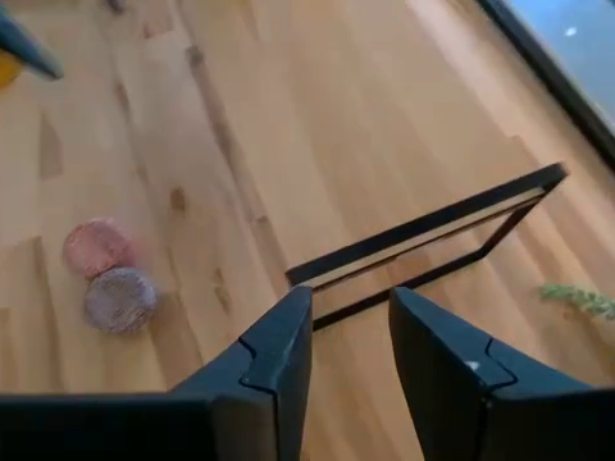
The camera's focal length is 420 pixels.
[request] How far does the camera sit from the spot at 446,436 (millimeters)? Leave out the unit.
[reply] 71
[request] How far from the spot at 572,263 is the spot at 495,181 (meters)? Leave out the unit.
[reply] 0.194
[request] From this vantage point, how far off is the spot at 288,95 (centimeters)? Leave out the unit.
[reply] 35.0
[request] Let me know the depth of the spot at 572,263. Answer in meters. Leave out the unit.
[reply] 0.426
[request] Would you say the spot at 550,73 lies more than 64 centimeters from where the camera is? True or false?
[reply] false
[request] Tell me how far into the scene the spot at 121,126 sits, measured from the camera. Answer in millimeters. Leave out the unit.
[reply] 527
